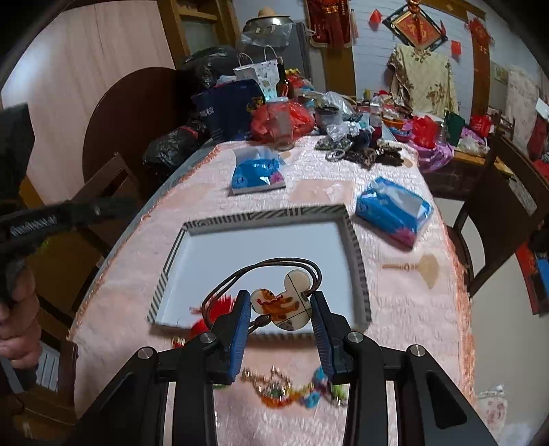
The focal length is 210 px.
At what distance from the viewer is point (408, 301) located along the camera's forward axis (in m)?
0.26

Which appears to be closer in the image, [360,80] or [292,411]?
[292,411]

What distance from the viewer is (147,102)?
2.916ft

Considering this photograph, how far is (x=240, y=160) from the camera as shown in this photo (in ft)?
1.62

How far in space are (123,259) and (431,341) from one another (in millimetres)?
655

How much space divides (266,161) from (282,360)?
16.63 inches

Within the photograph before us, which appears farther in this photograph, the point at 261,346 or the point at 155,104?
the point at 155,104

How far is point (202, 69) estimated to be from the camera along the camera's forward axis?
855 millimetres

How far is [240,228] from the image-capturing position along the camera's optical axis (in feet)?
1.38

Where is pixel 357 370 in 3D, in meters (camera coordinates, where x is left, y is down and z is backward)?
(-0.028, 0.044, -0.060)

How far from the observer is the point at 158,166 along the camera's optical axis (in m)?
0.79

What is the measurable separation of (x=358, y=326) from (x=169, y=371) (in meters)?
0.24

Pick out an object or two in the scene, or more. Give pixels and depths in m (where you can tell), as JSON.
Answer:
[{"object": "red tassel", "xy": [219, 305]}, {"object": "pale mouse-head pendant", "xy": [284, 303], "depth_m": 0.118}, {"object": "colourful bead string", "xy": [292, 391]}]

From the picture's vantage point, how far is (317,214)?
1.270 ft

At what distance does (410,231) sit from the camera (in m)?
0.30

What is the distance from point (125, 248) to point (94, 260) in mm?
459

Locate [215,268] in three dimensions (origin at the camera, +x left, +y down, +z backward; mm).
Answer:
(107, 44, -366)

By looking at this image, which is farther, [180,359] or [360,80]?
[360,80]
